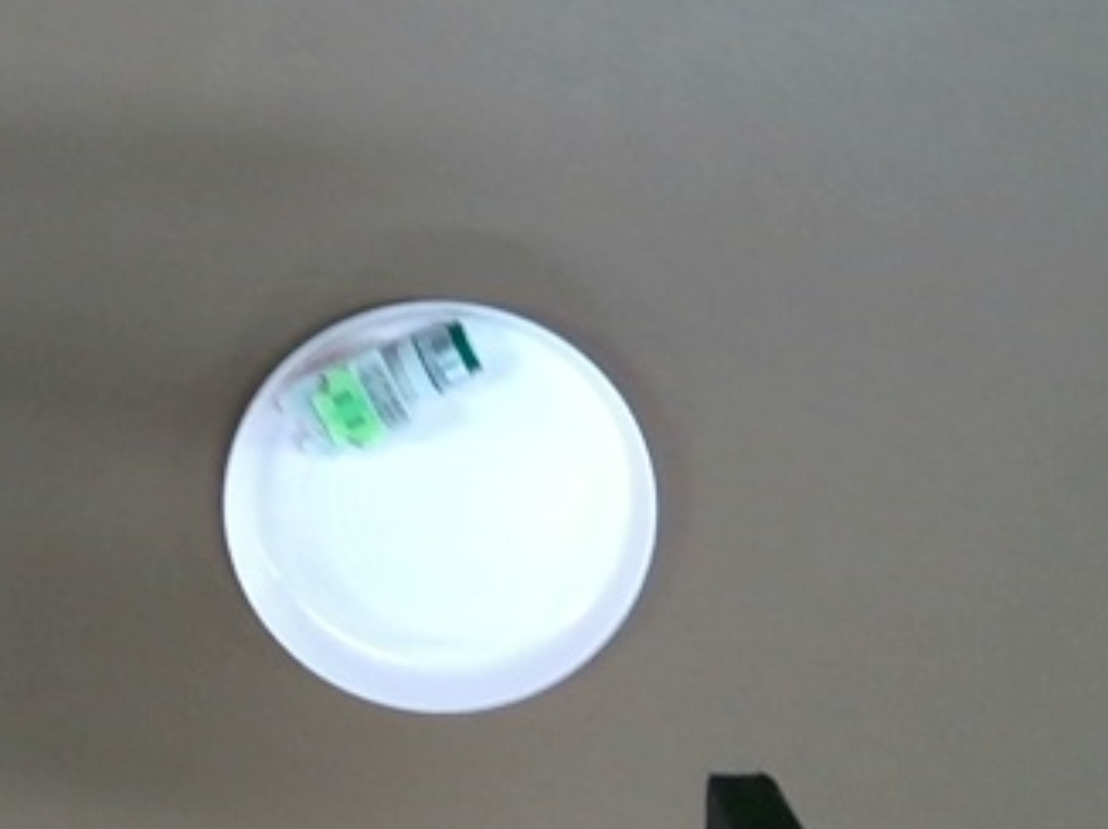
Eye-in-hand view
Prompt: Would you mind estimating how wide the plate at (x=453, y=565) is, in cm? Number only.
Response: 18.4

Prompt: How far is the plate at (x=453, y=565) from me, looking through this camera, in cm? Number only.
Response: 58.3

